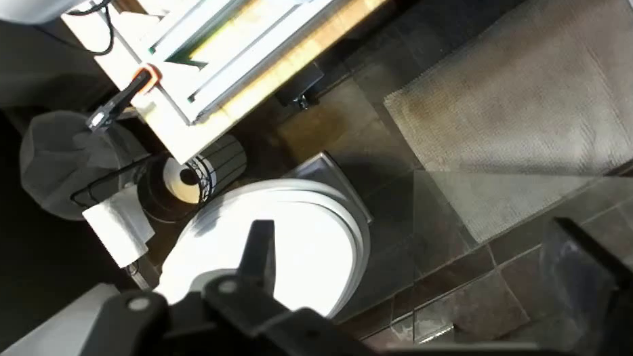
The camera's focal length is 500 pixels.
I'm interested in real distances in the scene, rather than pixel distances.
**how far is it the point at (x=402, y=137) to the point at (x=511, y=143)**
274 millimeters

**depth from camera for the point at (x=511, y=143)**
1263 millimeters

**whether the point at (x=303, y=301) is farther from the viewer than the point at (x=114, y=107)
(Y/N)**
Y

